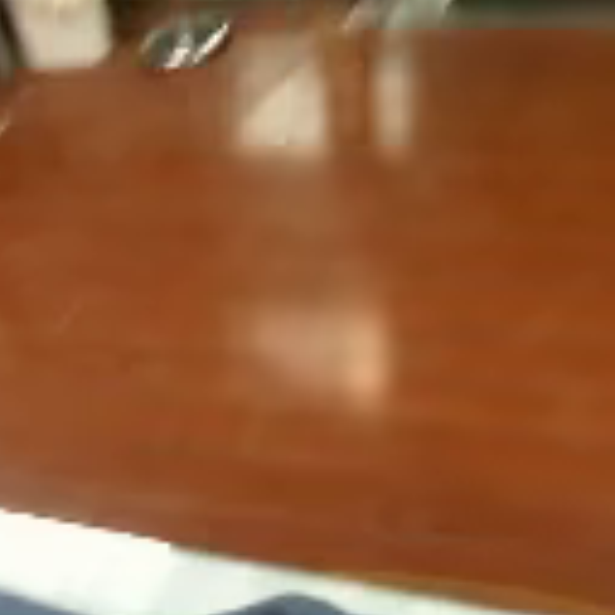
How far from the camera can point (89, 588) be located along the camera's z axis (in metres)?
0.818

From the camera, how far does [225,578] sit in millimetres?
808

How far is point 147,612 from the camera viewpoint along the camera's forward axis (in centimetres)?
79.5

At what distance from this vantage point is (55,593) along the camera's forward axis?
81.9 centimetres

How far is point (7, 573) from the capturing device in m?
0.838

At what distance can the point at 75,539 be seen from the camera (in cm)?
85.5
